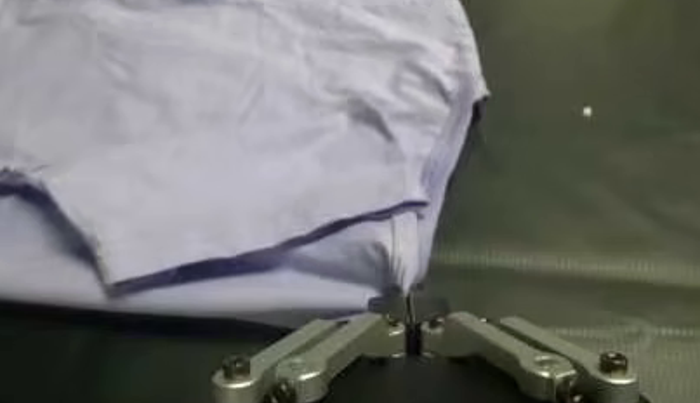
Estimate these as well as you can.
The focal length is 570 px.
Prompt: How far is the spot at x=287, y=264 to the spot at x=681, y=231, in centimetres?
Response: ~19 cm

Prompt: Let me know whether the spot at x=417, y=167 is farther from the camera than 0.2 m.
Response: Yes

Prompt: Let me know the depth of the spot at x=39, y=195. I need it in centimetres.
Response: The spot at x=39, y=195 sits about 30 cm away.

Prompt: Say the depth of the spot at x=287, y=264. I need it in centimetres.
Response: That's 27 cm.

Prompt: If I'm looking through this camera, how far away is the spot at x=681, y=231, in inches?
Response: The spot at x=681, y=231 sits about 10 in away.

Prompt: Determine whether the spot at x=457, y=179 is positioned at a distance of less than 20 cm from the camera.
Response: No

